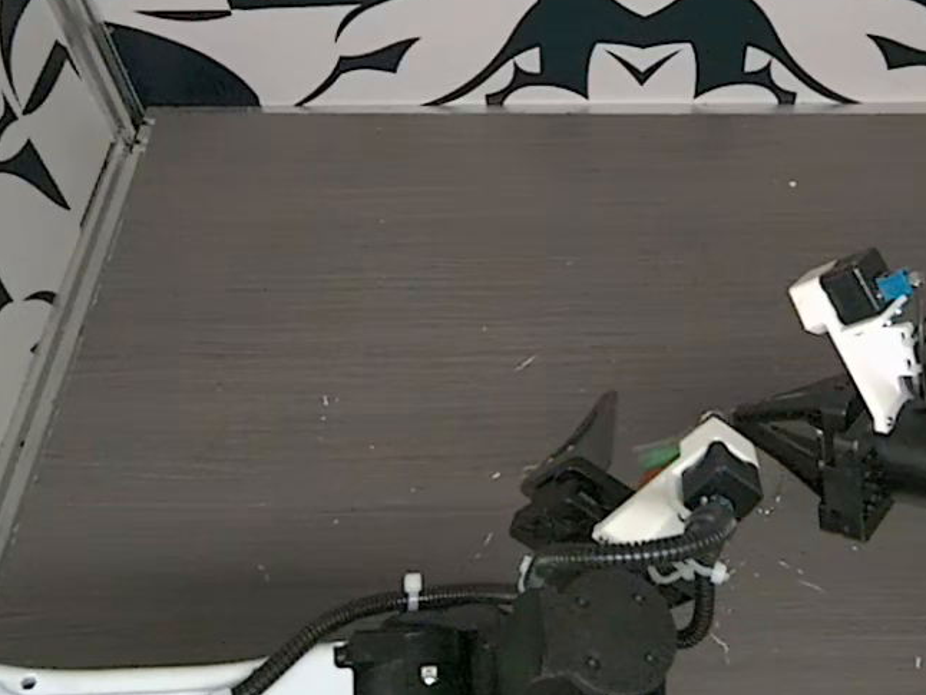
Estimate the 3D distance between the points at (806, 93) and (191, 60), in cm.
70.1
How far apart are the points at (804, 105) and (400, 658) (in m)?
0.901
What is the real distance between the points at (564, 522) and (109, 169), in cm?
88.7
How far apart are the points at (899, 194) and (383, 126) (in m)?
0.586
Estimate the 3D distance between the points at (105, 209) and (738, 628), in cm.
81.6
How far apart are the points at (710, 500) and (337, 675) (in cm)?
19.3
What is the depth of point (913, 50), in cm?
123.1
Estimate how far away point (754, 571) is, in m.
0.899
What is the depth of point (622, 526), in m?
0.584
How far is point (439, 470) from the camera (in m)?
0.959
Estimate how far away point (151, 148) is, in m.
1.217
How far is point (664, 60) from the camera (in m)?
1.227
